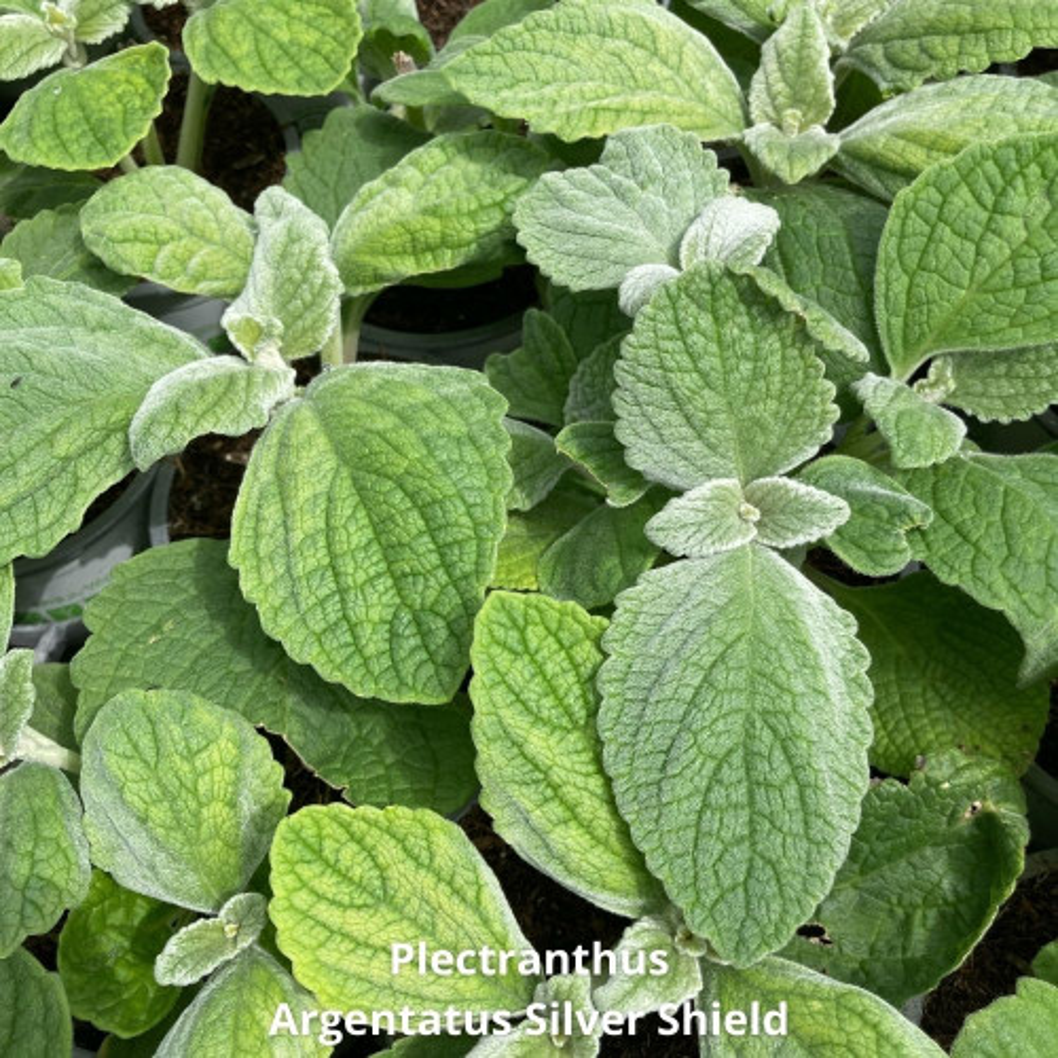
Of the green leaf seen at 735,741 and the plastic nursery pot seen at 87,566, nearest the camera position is the green leaf.
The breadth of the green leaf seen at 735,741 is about 2 in.
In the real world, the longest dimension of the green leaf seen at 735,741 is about 3 in.
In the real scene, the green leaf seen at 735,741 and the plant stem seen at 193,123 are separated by 10 in, point to point.
